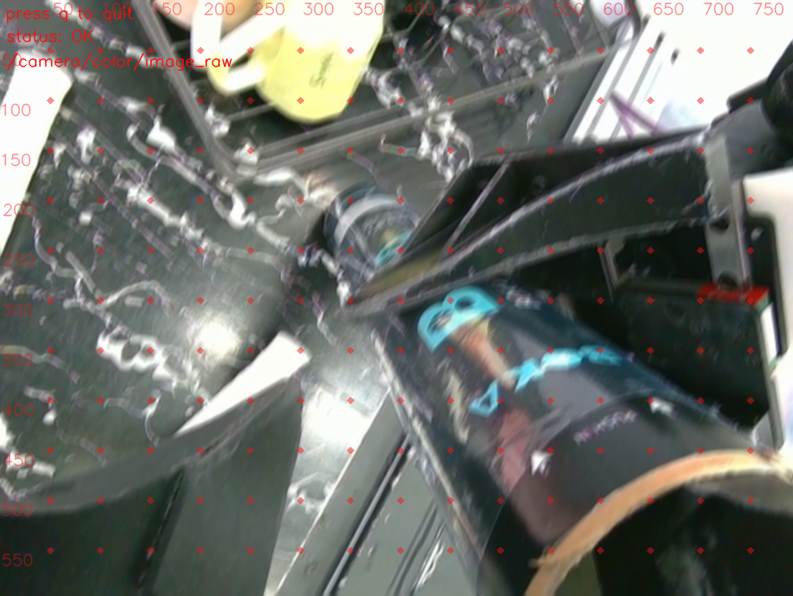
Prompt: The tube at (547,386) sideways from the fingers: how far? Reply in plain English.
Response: 1.0 inches to the right to line up with the tube at (547,386).

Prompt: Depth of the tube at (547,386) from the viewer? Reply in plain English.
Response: Close to 4.4 inches.

